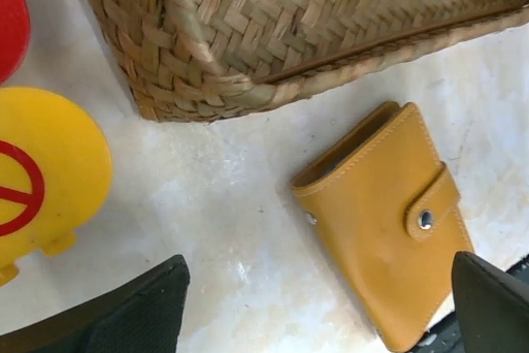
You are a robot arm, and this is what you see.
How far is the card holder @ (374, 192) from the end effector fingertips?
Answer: My estimate: 6.1 cm.
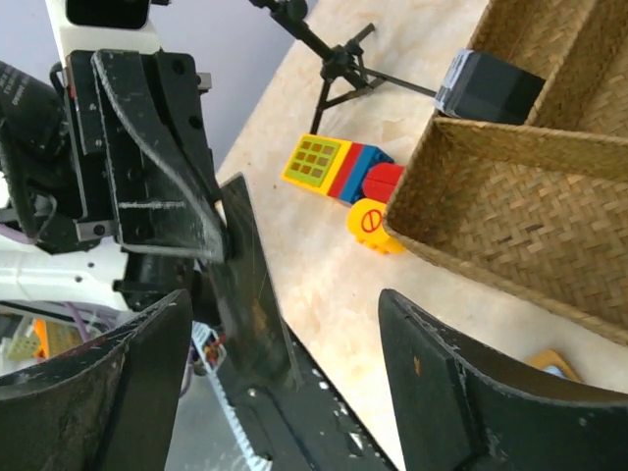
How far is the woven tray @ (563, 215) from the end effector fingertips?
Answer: My estimate: 25.6 cm.
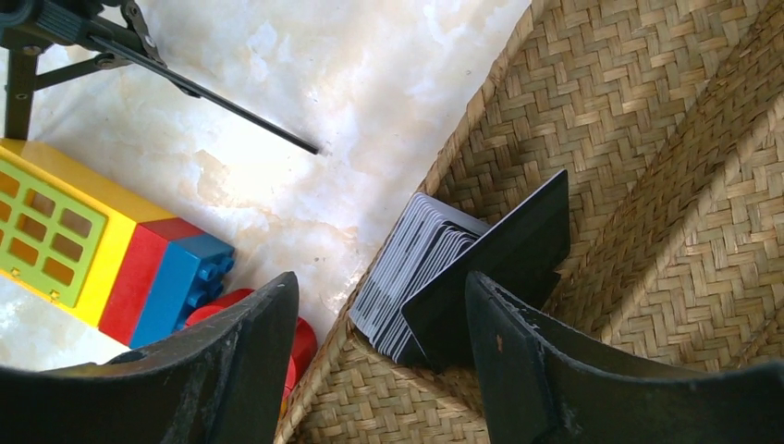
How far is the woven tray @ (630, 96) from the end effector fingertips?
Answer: My estimate: 14.4 cm.
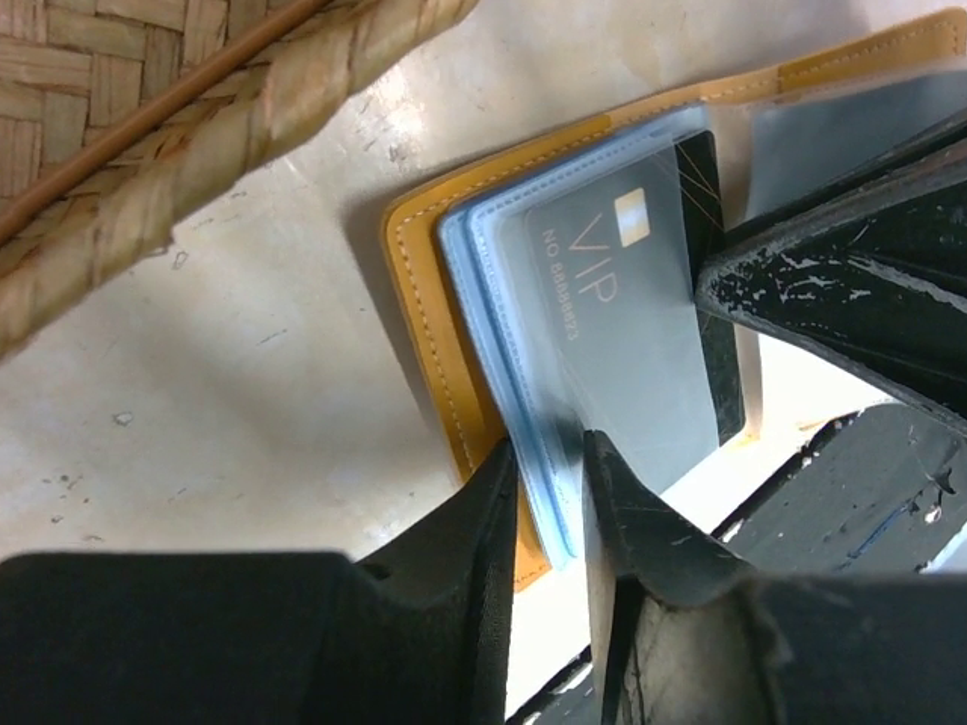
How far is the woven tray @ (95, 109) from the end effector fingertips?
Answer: My estimate: 10.3 cm.
